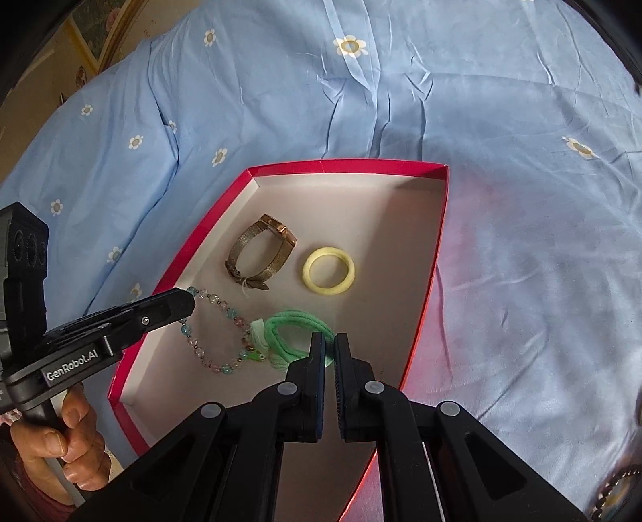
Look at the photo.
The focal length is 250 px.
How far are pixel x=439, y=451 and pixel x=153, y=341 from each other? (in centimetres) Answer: Around 23.5 cm.
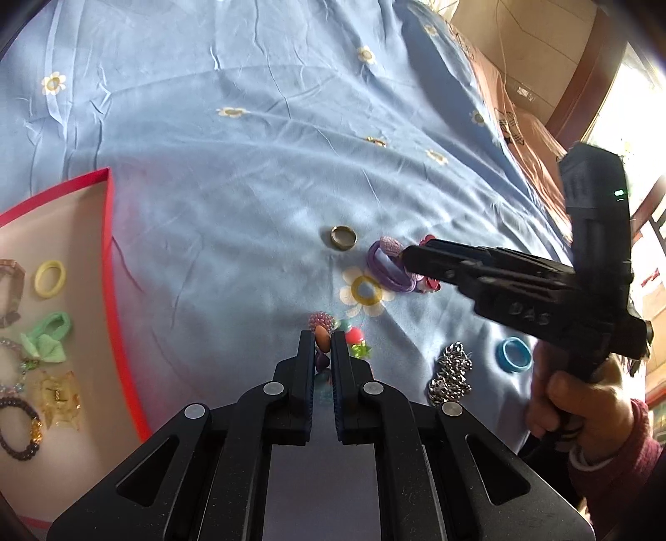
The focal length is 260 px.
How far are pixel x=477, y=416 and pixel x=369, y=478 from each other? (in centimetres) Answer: Around 9.2 cm.
